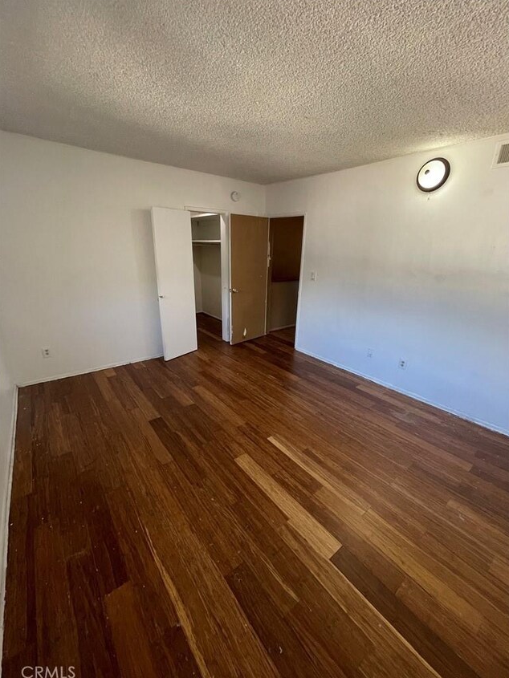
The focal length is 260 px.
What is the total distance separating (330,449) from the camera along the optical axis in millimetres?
2135

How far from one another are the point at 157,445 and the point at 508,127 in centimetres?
371

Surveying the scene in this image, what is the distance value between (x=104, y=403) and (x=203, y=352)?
5.25 feet

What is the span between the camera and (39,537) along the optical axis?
142 cm

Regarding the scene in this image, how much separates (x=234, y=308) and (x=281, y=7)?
324 cm

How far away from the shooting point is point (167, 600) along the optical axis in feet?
3.90

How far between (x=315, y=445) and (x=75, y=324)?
117 inches

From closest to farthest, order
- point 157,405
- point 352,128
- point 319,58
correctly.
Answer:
point 319,58, point 352,128, point 157,405

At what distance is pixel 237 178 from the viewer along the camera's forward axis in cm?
389

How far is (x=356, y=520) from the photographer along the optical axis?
62.2 inches

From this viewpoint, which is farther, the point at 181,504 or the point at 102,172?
the point at 102,172

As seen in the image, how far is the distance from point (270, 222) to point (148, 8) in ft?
11.3

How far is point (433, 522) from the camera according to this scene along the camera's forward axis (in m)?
1.59

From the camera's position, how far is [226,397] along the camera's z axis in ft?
9.26

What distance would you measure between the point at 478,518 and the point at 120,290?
3922mm

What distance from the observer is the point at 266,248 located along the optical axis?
14.4 ft

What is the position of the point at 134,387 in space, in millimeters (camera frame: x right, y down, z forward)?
(-1364, 561, 2947)

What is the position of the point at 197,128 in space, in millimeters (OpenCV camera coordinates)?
(-482, -1763, 2188)

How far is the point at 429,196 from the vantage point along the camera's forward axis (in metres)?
2.54

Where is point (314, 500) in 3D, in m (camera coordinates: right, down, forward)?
(0.39, 1.06, 1.69)

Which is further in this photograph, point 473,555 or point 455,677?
point 473,555

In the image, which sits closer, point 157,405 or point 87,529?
point 87,529

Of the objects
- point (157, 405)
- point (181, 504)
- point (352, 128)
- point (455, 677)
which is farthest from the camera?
point (157, 405)
